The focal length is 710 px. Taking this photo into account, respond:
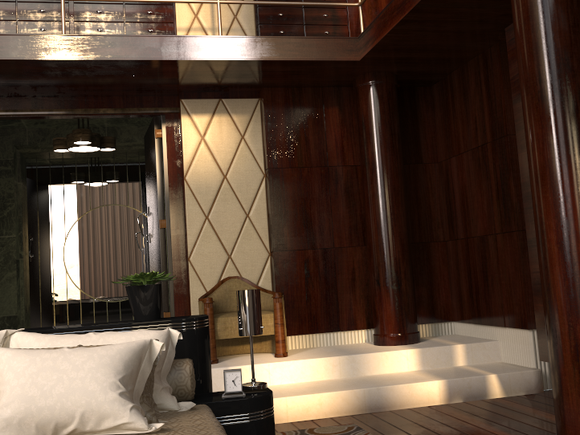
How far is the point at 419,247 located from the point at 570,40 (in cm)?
270

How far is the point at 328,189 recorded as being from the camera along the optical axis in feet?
17.4

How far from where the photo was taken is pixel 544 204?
2917 mm

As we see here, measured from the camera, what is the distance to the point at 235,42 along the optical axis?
4573mm

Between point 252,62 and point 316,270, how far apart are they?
1.58 meters

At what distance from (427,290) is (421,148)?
1.09 m

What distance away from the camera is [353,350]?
15.8 ft

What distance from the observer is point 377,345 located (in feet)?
16.4

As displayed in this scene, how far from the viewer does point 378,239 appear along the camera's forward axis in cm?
499

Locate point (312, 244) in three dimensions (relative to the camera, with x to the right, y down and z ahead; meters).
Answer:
(0.17, 0.20, 5.22)

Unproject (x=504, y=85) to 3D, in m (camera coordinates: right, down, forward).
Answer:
(1.37, -0.84, 4.51)

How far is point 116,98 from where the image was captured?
5240 millimetres

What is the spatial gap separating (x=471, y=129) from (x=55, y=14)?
3.10 meters

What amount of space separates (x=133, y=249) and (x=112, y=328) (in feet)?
13.7

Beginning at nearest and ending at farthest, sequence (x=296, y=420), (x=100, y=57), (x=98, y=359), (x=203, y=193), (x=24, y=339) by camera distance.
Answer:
(x=98, y=359), (x=24, y=339), (x=296, y=420), (x=100, y=57), (x=203, y=193)

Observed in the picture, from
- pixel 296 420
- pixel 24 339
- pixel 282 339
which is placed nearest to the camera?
pixel 24 339

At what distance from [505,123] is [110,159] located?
3.96m

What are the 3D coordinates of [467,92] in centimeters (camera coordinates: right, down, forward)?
(125, -88, 496)

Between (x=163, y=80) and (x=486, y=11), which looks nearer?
(x=486, y=11)

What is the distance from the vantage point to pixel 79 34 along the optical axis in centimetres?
436

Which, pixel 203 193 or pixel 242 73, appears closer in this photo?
pixel 242 73

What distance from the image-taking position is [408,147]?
546 cm

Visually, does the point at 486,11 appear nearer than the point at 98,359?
No
